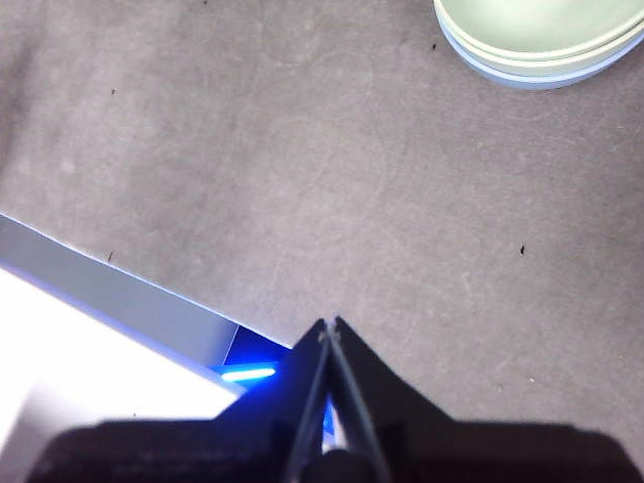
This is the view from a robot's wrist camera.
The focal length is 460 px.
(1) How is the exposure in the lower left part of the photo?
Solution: It is overexposed, with a large area washed out to white.
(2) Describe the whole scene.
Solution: A brownish-grey surface with a few small dark specks fills most of the view, and a stack of pale green and light blue dishes is partly visible at the top right. At the lower left, beyond the edge of the surface, there is a bright white area and a glowing blue light. The dark fingers of a gripper reach in from the bottom.
(3) hey which is further back, pixel <635, 156> or pixel <6, 304>
Solution: That would be pixel <6, 304>.
(4) At what distance from the camera does the point at pixel <538, 43> appear?
Solution: I'd estimate 31.3 cm.
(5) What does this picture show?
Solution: A dark gripper is over a brownish-grey surface, with a stack of pale green and light blue dishes at the top right and a bright white object at the lower left.
